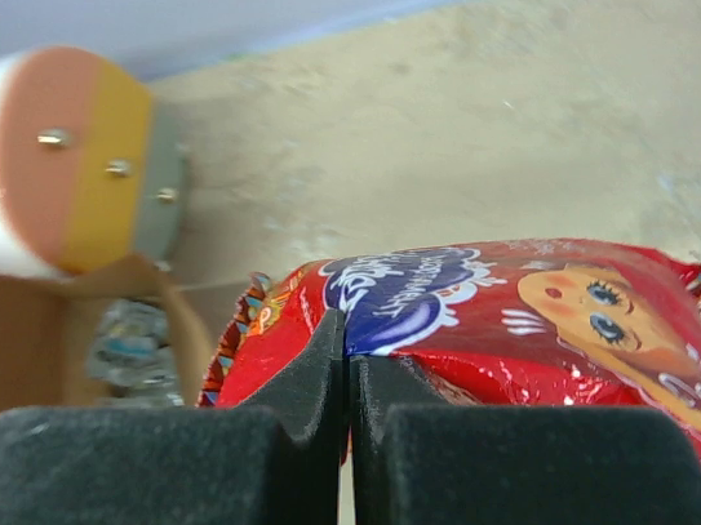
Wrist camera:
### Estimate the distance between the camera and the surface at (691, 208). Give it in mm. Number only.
465

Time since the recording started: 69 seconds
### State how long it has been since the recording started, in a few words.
69 seconds

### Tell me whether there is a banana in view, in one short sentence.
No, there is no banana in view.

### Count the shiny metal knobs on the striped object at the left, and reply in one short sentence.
There are three shiny metal knobs.

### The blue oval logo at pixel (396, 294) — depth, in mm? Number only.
138

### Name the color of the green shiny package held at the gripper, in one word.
Red

